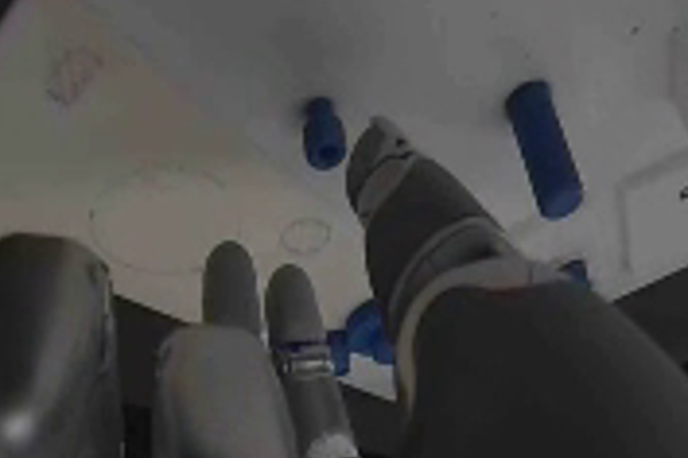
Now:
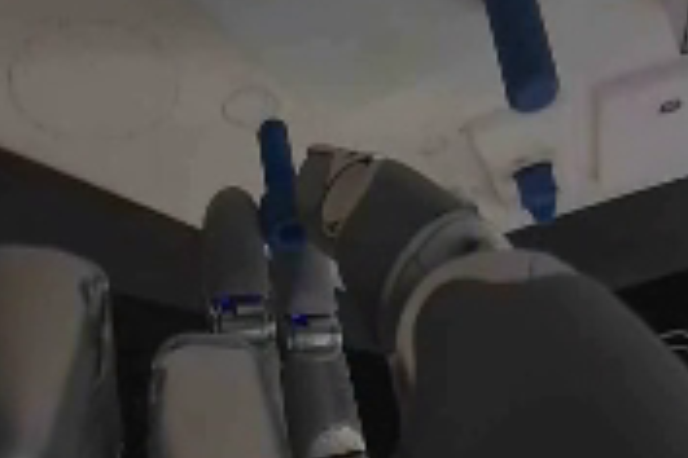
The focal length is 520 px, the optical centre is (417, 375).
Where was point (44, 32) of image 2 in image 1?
[121, 176]
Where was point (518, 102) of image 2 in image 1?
[549, 211]
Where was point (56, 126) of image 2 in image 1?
[129, 259]
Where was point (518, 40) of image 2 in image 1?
[544, 156]
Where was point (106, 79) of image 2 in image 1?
[176, 216]
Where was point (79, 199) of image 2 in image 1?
[148, 326]
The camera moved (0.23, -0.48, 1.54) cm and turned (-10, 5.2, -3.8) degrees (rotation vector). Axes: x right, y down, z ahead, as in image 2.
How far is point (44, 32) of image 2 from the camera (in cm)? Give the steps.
Same point in image 1: (121, 176)
Lens distortion: too large to triangulate
Estimated depth ≈ 12.5 cm
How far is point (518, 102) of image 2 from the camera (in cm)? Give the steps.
Same point in image 1: (549, 211)
Lens distortion: too large to triangulate
Estimated depth ≈ 13.8 cm
